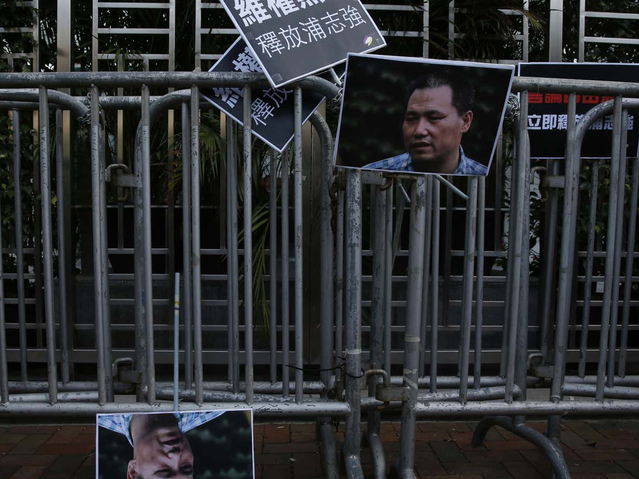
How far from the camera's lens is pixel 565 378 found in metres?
3.23

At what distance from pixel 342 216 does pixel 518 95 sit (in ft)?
3.42

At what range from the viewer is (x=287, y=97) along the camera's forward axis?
2675 millimetres

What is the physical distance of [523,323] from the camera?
116 inches

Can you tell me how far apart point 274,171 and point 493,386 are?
1493mm

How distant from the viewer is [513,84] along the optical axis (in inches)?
104

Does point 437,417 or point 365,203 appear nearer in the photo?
point 437,417

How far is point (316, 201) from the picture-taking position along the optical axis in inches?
177

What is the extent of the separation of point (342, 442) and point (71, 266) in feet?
7.61

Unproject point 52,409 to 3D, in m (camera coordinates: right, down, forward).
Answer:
(-1.09, 0.70, 2.62)

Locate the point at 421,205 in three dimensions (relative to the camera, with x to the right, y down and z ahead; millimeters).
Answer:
(412, -139, 2625)

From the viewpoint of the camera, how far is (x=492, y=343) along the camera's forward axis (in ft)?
15.5

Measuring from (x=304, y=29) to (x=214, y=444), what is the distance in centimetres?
166

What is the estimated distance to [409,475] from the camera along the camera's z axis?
2739 millimetres

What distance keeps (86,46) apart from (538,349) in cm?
396

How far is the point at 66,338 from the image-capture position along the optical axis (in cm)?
300

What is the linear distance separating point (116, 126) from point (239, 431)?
2.81 m

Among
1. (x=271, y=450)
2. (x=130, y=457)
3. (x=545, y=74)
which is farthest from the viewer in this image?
(x=545, y=74)

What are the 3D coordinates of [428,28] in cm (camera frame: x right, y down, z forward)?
(79, -153, 471)

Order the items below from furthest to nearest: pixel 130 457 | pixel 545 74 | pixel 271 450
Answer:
1. pixel 545 74
2. pixel 271 450
3. pixel 130 457

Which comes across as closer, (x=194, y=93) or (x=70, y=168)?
(x=194, y=93)

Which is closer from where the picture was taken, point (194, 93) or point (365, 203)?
point (194, 93)

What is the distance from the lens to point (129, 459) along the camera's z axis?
2384 mm
